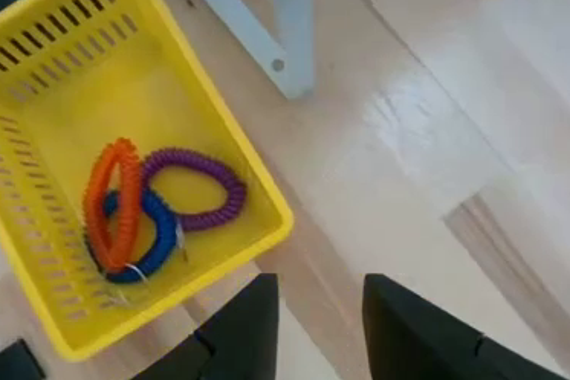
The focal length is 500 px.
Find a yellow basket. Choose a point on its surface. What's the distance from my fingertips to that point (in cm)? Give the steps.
Where the fingertips would meet: at (321, 293), depth ≈ 10.9 cm
Yellow basket: at (16, 84), depth ≈ 25.9 cm
Ahead = object depth - fingertip depth = 25.9 - 10.9 = 15.0 cm
Right of the fingertips ≈ -14.5 cm
Down from the fingertips ≈ -8.4 cm
Straight-line distance = √(ahead² + right² + down²) = √(15.0² + (-14.5)² + (-8.4)²) = 22.5 cm
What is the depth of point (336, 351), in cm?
25.3
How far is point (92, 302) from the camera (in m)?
0.24
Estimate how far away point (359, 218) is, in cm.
25.8
